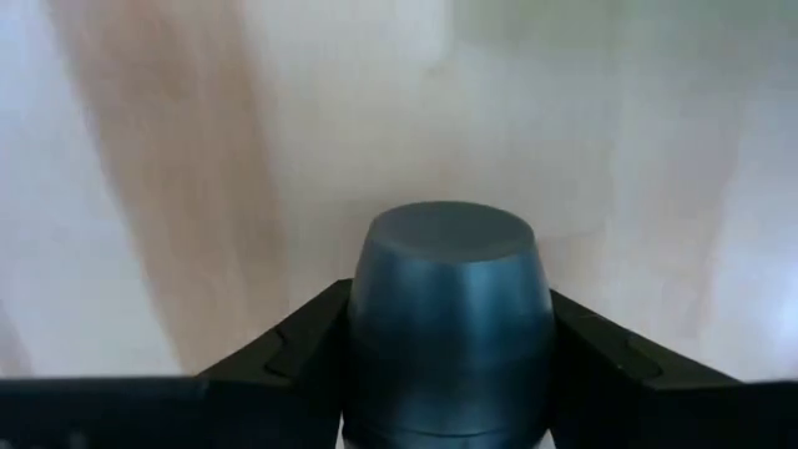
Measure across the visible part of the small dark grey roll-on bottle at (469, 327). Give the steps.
True span ≈ 4.0 cm
Opposite edges: (349, 322), (554, 331)
Span in the image = √((554 - 349)² + (331 - 322)²) = 205 px
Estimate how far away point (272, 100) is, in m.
0.100
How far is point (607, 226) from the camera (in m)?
0.127
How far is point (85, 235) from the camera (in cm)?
10.5
